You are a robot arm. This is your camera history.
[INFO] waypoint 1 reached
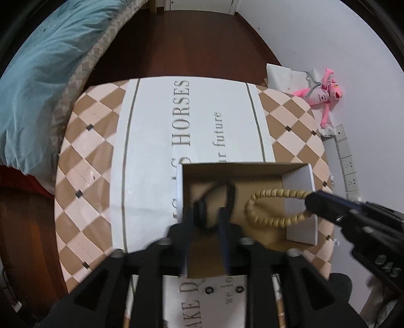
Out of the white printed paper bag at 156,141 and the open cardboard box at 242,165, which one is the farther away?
The white printed paper bag.

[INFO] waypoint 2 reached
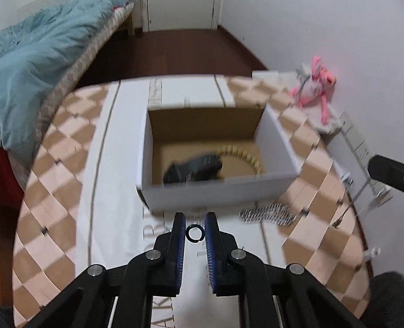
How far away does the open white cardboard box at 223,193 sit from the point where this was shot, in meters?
0.210 m.

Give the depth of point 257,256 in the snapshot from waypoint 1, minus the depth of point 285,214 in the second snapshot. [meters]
-0.177 m.

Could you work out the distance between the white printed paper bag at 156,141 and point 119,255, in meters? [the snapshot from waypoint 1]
0.191 m.

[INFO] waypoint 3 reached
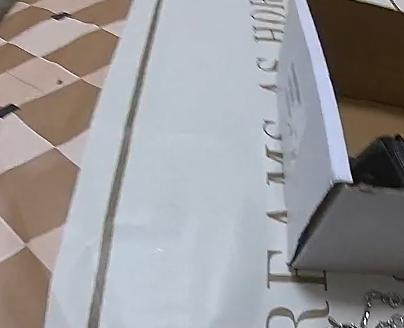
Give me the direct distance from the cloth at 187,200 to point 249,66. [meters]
0.110 m.

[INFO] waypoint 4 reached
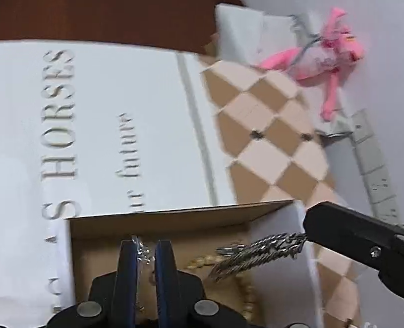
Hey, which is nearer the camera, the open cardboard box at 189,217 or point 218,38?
The open cardboard box at 189,217.

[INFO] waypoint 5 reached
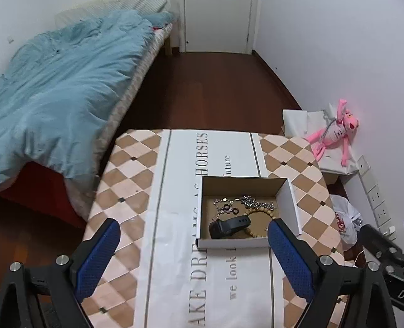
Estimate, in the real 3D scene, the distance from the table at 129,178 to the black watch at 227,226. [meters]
0.251 m.

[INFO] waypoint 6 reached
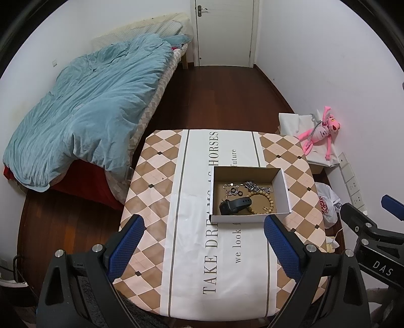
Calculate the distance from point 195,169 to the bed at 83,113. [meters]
0.429 m.

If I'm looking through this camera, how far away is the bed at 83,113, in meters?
0.379 m.

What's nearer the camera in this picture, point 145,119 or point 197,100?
Point 145,119.

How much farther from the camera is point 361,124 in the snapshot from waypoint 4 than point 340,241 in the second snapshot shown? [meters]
0.586 m.

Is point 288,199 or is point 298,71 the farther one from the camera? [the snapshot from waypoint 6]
Point 298,71.

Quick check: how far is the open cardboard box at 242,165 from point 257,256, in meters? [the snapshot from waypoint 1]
0.121 m.

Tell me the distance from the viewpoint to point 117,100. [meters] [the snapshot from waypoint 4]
0.281 m.

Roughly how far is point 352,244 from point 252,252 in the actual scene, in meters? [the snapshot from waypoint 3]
0.048 m.

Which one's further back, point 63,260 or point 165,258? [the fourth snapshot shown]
Point 63,260.

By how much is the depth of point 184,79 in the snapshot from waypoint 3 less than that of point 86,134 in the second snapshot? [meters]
0.069 m.

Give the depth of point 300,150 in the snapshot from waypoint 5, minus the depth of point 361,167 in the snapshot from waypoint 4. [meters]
-0.315 m.

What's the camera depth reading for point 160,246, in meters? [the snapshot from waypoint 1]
0.077 m.

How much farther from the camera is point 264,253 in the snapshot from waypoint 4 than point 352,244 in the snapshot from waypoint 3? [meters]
0.024 m.

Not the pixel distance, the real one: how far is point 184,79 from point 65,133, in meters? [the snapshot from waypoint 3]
0.079 m.

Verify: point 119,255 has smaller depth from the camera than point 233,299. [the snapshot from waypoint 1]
Yes.

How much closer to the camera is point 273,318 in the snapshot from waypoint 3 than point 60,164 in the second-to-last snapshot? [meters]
0.222 m.

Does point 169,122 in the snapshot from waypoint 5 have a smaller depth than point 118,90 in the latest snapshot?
No.

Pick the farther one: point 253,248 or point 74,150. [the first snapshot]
Point 74,150.

